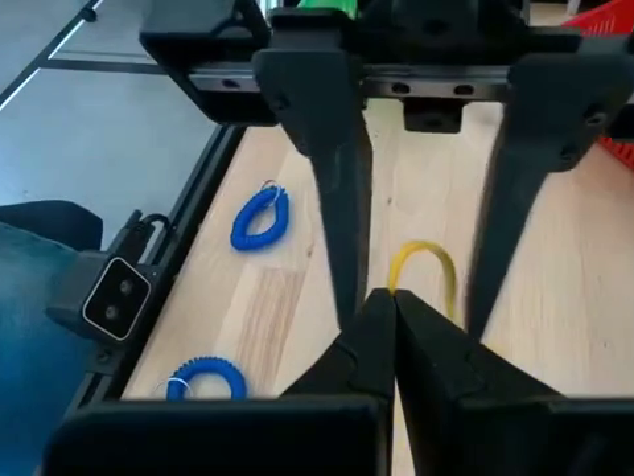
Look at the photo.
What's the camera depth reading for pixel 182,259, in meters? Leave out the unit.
0.341
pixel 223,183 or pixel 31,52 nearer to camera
pixel 223,183
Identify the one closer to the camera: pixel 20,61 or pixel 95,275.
pixel 95,275
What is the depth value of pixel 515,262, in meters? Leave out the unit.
0.287
